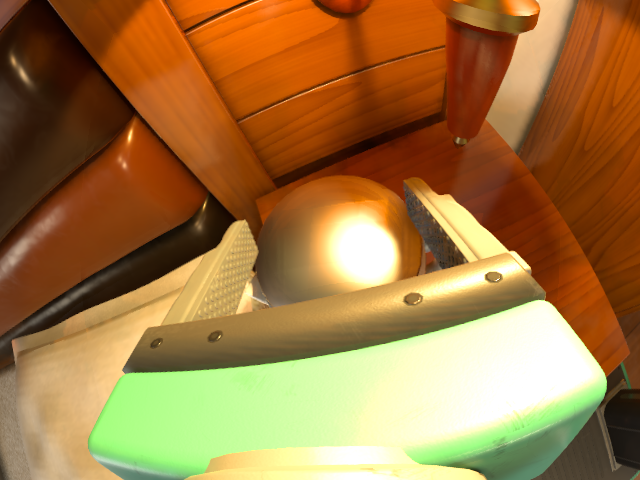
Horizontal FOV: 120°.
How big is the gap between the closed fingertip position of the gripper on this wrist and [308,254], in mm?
28

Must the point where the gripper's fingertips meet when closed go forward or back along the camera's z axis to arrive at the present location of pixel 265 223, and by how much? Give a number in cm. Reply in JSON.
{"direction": "forward", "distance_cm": 3.3}

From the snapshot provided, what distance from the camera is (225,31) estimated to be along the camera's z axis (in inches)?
10.05

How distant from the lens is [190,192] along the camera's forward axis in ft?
1.304

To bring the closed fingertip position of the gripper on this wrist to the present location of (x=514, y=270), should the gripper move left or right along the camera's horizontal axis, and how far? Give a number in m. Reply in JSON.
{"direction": "right", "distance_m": 0.043}

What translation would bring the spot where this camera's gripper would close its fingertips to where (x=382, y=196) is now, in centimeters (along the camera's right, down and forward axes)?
(3.8, -1.5, 1.7)

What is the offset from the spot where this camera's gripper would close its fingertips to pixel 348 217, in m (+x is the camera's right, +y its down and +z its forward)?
(0.014, -0.001, 0.015)

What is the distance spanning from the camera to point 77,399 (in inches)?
13.11

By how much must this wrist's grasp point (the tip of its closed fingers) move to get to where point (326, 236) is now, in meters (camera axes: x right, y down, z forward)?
(0.000, 0.012, 0.013)

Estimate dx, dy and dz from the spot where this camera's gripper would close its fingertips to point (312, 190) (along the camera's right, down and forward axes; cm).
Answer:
(-1.0, -2.1, 2.9)

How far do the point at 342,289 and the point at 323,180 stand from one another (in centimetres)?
8.4

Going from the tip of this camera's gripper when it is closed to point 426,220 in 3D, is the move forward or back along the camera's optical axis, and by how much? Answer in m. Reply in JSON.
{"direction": "back", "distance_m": 0.048}

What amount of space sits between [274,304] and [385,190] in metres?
0.108

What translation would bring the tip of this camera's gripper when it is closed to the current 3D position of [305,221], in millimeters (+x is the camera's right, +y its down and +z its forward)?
(-14, 1, 20)

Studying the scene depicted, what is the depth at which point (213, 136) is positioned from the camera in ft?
1.170

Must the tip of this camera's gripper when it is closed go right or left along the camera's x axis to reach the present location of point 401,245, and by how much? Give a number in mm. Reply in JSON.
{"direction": "right", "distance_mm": 46}

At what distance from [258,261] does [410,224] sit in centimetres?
10.5

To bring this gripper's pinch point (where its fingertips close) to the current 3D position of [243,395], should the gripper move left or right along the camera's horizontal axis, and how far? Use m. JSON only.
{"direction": "left", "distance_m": 0.019}

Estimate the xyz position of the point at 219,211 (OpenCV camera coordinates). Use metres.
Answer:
(-0.165, -0.047, 0.482)

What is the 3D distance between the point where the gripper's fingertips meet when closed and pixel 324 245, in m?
0.020
